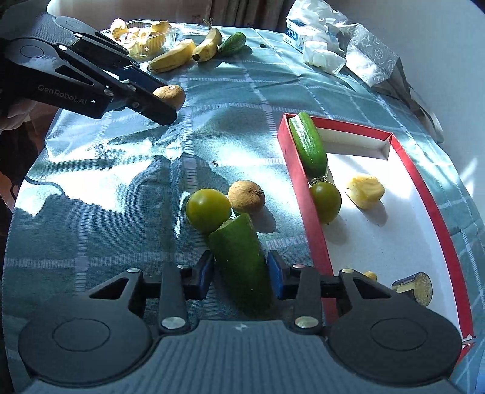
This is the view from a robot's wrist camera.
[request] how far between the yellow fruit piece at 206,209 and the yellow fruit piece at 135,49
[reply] 35.6 cm
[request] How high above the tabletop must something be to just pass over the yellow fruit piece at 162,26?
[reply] 6.2 cm
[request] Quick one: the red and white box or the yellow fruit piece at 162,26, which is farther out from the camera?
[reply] The yellow fruit piece
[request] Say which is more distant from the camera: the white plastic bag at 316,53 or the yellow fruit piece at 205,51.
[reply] The white plastic bag
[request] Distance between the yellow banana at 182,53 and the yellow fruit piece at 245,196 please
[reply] 29.1 cm
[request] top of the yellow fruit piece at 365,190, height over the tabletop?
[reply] 3.0 cm
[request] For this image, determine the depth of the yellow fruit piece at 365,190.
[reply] 20.5 cm
